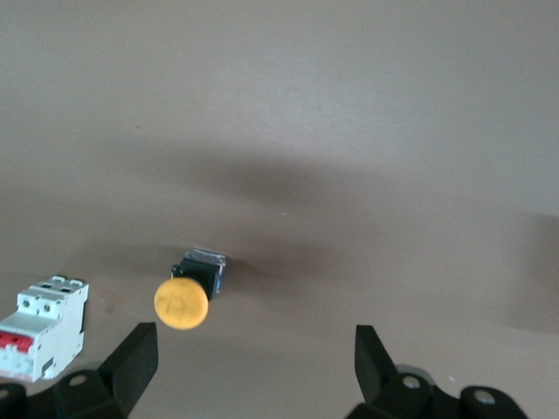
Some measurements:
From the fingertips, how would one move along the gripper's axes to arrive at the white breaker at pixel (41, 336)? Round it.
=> left 0.18 m, down 0.05 m, forward 0.10 m
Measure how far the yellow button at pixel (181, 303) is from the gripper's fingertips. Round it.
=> 0.10 m
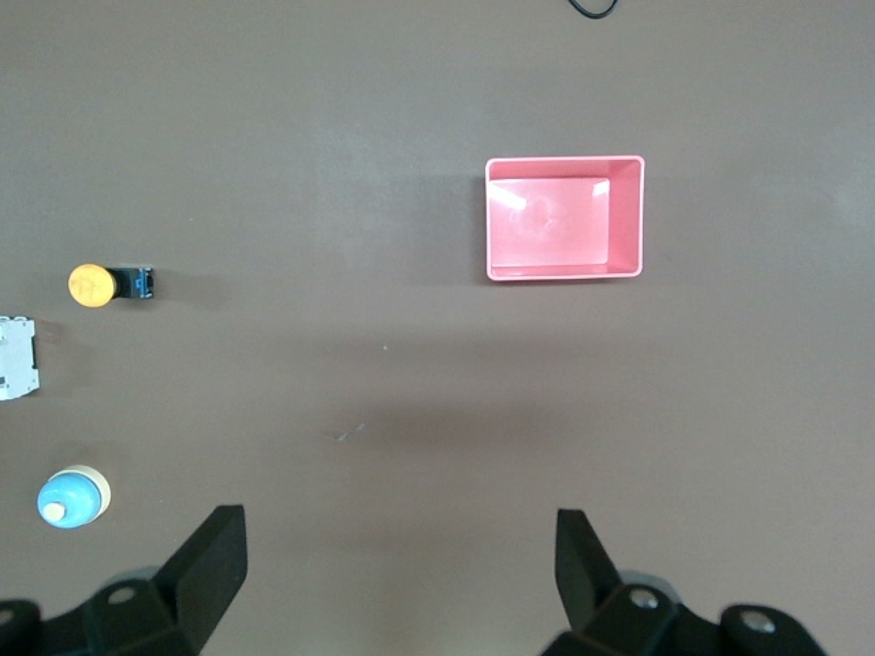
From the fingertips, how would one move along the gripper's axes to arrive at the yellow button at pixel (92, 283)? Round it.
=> left 0.30 m, up 0.07 m, forward 0.32 m
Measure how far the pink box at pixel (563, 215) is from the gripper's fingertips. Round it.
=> 0.45 m
